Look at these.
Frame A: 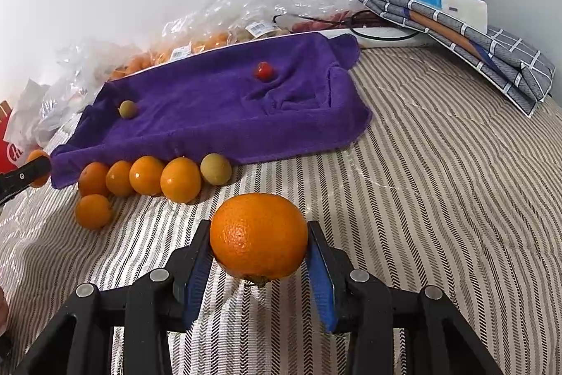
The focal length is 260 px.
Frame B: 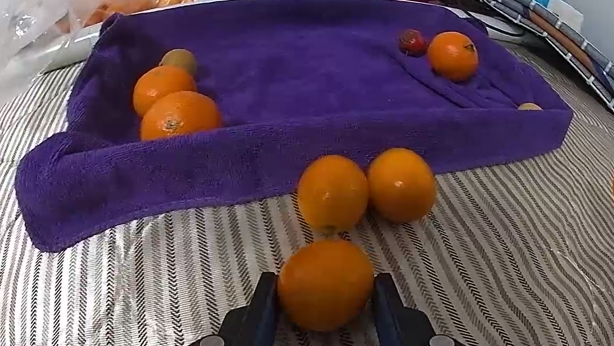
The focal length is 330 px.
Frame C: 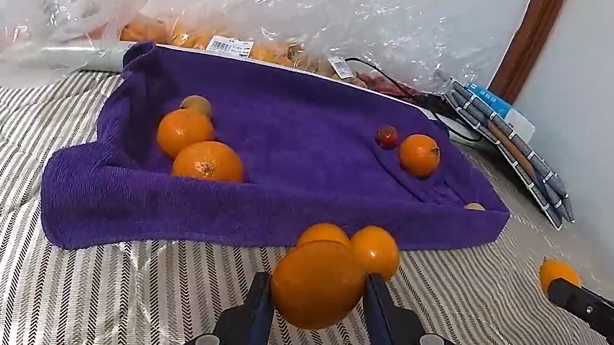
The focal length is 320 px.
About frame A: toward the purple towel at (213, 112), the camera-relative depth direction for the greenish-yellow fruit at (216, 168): farther
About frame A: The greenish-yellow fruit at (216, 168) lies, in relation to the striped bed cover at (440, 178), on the left side of it in the image.
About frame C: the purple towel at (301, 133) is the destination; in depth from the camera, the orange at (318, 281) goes farther
